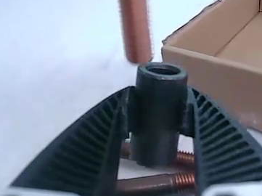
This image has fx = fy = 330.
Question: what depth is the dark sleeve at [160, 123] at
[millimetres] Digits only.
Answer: 117

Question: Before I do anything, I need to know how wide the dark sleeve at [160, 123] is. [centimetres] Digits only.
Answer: 2.1

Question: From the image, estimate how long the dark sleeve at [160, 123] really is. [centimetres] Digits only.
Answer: 3.9

